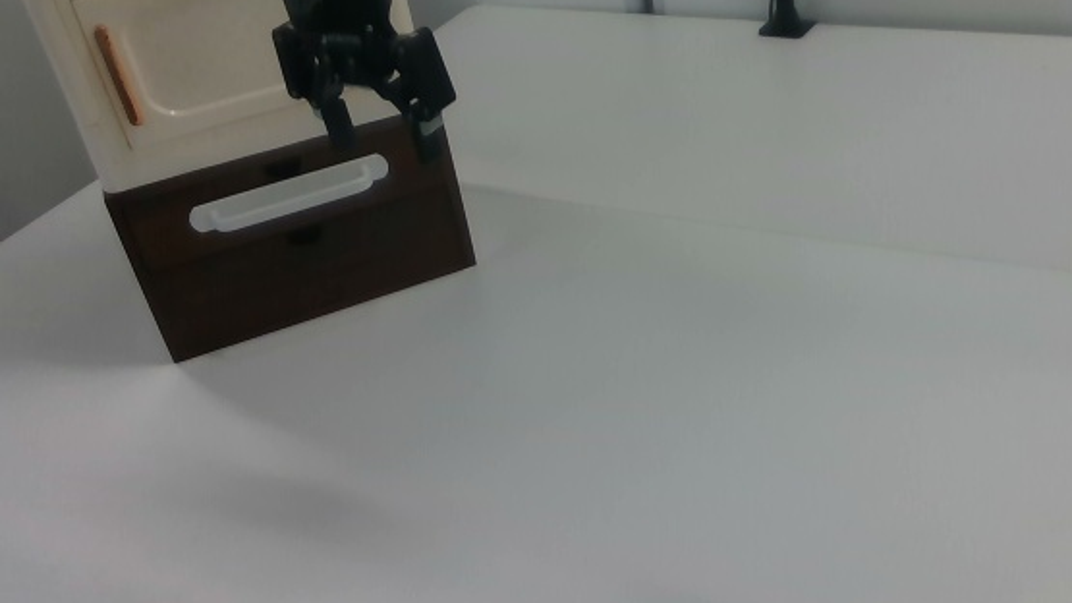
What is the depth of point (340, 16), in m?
0.826
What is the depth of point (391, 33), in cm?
85.6
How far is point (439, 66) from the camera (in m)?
0.855
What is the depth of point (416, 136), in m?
0.880
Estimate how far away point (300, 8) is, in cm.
82.7
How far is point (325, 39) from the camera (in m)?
0.873
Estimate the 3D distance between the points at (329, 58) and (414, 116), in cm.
7.7
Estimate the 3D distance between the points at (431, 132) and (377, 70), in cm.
6.0
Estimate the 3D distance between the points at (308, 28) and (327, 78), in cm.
5.9
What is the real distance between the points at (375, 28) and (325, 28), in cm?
3.5
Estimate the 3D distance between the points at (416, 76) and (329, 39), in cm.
8.2
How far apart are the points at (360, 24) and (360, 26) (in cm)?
1.0
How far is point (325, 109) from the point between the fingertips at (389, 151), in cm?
6.0
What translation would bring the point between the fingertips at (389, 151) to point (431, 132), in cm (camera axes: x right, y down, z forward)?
4.1, -1.0, -4.5
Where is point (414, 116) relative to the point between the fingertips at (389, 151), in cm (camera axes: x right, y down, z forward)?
3.0, -2.0, -5.8
